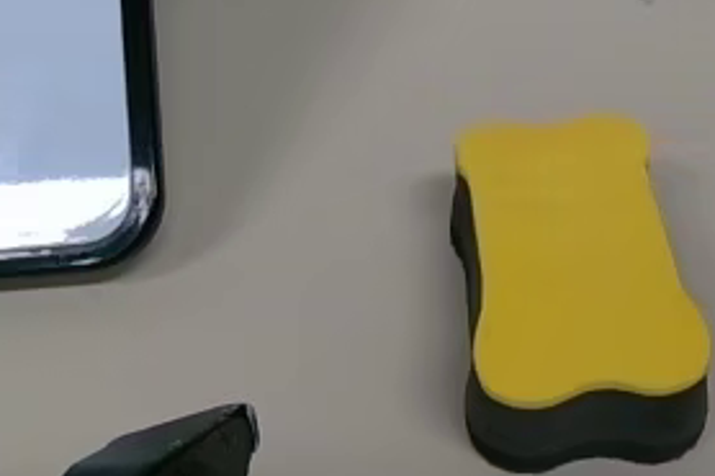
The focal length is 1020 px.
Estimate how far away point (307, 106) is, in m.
0.21
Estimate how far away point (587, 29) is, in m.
0.23
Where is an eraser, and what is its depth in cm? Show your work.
Location: (577, 284)
Edges: (469, 302), (684, 284)
Apparent span = √((684 − 469)² + (302 − 284)²) = 216 px
Real span ≈ 3.4 cm
Distance = focal length × real span ÷ apparent span = 1020 × 3.4 ÷ 216 = 16.1 cm
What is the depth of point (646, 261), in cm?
16.5
